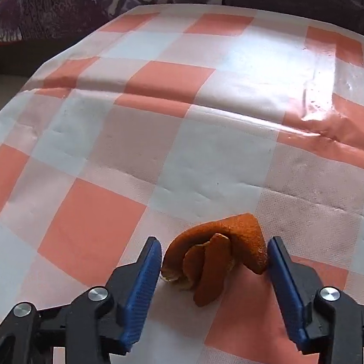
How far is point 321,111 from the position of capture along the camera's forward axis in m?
0.145

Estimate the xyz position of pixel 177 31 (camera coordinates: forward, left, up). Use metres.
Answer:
(0.229, 0.008, 0.146)

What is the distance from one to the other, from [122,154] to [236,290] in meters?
0.103

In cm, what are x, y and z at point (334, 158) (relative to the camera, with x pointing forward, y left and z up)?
(12.8, -8.3, 1.3)

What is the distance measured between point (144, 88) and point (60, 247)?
0.120m

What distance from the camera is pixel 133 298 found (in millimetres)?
80

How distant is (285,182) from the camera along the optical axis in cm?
12.9

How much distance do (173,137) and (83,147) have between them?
0.065m

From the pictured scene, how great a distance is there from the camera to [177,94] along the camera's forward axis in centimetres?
17.0

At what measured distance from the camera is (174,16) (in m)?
0.254

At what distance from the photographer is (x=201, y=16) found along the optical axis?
0.244m

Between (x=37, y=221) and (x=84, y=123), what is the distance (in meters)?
0.077

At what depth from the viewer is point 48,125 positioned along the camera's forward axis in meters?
0.194

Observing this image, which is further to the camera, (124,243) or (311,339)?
(124,243)

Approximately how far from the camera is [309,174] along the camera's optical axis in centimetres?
12.7

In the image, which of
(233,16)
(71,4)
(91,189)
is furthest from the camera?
(71,4)

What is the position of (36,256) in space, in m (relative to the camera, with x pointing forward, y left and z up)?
(0.143, 0.092, -0.046)

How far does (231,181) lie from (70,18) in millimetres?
483

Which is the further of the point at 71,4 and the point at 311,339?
the point at 71,4

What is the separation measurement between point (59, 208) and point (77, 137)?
0.053 m

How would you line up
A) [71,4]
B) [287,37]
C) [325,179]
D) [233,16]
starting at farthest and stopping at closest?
1. [71,4]
2. [233,16]
3. [287,37]
4. [325,179]

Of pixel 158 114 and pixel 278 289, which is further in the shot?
pixel 158 114

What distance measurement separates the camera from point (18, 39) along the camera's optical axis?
54.3cm
